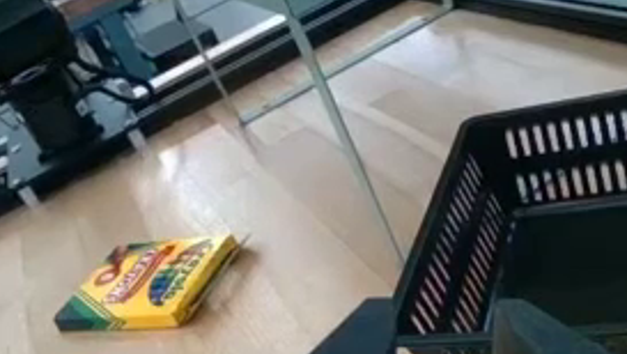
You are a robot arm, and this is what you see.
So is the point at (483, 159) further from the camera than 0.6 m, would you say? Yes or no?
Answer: no
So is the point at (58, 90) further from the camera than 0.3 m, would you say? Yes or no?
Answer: yes
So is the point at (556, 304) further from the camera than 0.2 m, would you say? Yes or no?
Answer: yes
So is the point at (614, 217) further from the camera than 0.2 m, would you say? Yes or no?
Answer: yes
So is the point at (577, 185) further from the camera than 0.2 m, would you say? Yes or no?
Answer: yes
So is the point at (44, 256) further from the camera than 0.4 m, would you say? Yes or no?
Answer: yes
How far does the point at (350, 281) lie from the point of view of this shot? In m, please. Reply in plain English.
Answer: 0.389 m or so.
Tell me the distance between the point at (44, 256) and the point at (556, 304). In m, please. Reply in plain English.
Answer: Roughly 0.408 m in a straight line.
